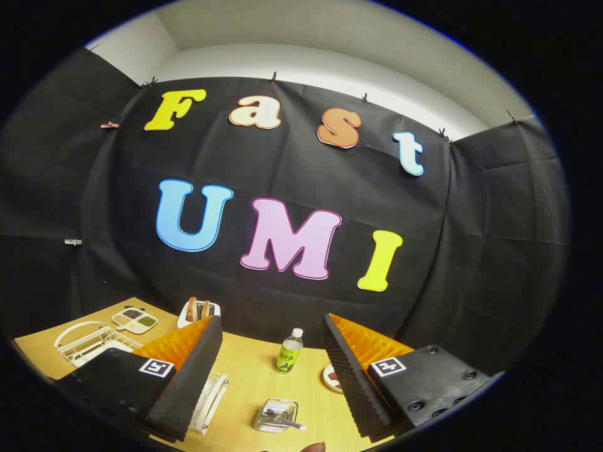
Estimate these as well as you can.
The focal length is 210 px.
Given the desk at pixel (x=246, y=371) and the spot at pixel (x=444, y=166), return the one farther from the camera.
the spot at pixel (x=444, y=166)
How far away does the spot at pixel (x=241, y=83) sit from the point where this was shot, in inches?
about 31.3 in
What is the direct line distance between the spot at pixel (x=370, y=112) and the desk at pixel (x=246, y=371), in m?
about 1.350 m
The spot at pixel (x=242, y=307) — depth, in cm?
about 73.6 cm
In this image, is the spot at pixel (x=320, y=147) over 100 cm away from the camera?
no
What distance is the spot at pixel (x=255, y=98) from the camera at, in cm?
about 79.9 cm
